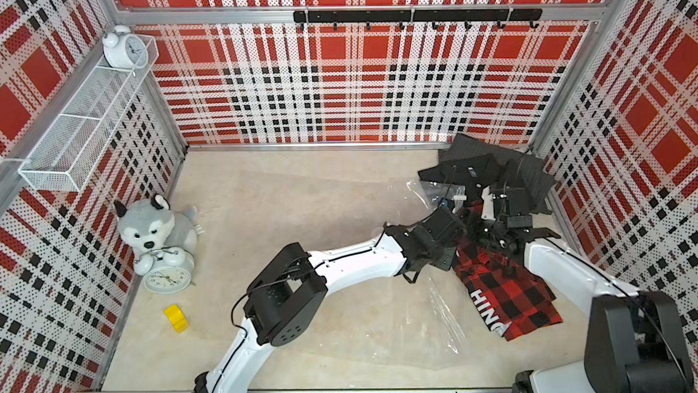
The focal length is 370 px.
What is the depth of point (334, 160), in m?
1.206
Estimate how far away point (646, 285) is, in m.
0.833
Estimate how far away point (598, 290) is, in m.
0.484
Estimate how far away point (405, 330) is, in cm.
85.7
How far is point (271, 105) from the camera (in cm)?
117.5
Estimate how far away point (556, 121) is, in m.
1.154
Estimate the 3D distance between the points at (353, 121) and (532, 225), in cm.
68.0
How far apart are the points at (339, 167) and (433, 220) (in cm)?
55.7
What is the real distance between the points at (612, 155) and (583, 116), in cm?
16.0
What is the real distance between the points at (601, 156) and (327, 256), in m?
0.823
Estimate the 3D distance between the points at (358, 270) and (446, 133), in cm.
82.2
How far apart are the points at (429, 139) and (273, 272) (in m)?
0.875
